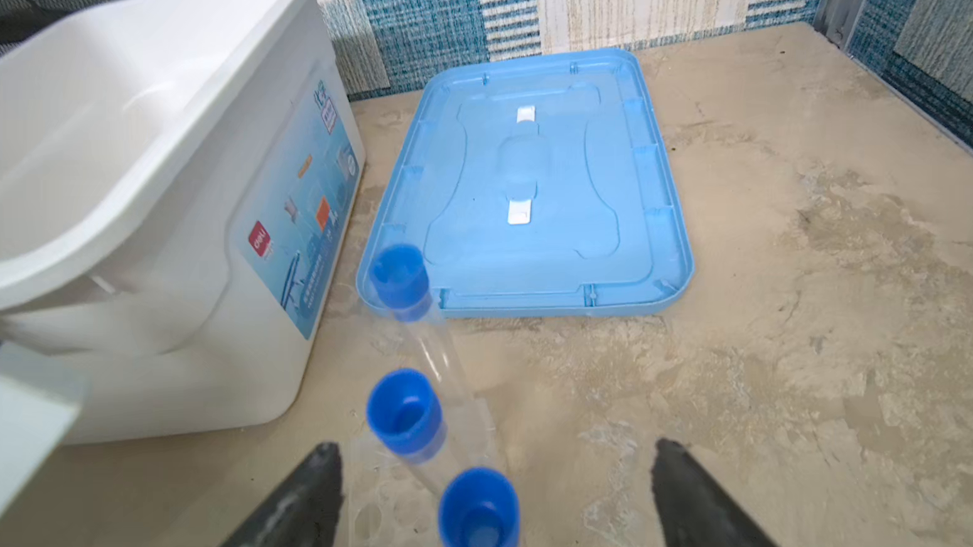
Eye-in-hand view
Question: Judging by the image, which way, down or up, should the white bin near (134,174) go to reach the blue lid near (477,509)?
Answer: down

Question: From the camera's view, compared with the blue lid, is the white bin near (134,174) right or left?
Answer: left

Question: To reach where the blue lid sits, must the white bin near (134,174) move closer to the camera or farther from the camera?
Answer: closer

